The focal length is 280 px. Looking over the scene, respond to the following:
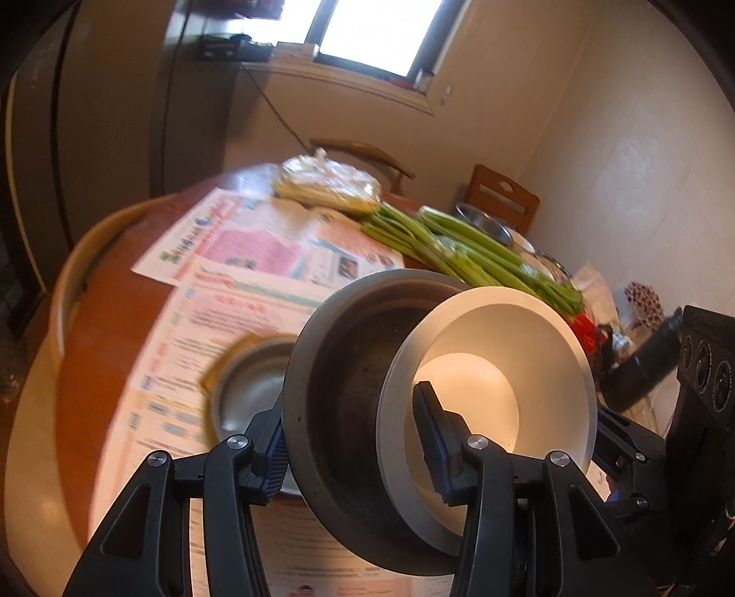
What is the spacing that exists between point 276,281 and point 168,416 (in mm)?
205

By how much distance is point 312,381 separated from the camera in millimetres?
101

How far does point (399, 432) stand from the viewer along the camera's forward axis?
3.30 inches

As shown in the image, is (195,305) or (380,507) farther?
(195,305)

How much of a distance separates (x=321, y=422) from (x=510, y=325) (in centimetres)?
9.5

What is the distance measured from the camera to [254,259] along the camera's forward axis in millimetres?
352

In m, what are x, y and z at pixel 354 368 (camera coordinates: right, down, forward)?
(-0.004, 0.024, 0.125)

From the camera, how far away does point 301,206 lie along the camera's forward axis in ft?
1.571

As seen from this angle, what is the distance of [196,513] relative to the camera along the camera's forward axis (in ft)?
0.483

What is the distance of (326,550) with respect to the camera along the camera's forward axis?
162 mm

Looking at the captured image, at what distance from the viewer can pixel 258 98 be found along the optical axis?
917 mm

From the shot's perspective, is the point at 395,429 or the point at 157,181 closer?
the point at 395,429

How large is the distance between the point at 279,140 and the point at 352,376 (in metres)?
1.330

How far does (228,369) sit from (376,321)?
136 mm

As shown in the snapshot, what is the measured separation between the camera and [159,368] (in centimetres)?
21.3

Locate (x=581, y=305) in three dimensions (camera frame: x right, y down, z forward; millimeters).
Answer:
(407, -16, 414)

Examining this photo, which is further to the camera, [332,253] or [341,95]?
[341,95]
